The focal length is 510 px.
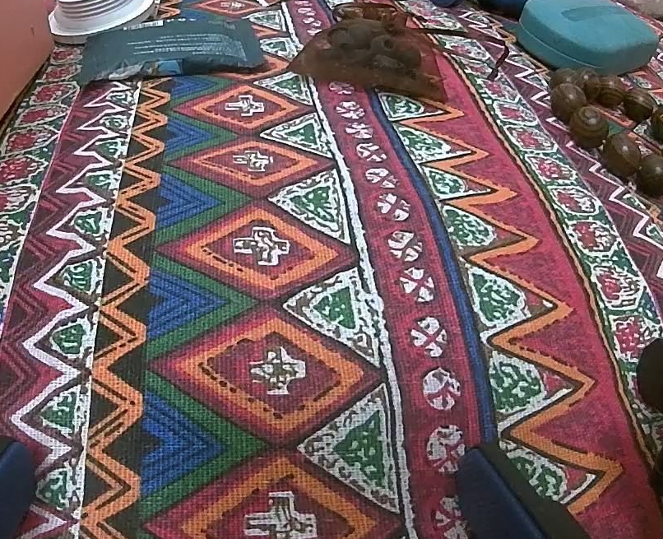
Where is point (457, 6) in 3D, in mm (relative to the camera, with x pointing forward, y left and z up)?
(335, -101, 194)

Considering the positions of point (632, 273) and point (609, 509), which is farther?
point (632, 273)

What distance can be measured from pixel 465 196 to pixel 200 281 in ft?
0.345

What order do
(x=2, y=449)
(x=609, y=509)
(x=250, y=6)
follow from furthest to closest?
(x=250, y=6), (x=609, y=509), (x=2, y=449)

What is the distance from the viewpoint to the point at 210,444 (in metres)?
0.112

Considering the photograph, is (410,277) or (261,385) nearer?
(261,385)

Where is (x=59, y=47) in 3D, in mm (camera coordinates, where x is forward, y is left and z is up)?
(241, 149, 131)

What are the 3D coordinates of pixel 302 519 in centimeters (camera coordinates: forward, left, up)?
(10.4, 0.5, -5.5)

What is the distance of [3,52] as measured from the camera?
0.183 meters

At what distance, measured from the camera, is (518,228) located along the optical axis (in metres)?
0.183

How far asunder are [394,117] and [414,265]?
0.089m

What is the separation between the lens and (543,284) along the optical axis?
0.166 metres

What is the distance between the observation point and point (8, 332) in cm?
12.4

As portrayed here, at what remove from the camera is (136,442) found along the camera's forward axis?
0.361 feet

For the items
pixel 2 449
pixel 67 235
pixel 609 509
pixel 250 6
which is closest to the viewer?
pixel 2 449

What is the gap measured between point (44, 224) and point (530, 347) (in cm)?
16.4

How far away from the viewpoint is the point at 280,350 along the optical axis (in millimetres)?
133

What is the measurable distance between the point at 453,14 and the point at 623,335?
10.39 inches

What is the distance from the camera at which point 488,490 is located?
0.094 meters

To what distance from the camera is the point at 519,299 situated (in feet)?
0.523

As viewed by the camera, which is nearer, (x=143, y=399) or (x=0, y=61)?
(x=143, y=399)

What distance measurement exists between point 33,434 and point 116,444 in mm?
23

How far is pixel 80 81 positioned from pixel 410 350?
0.195m
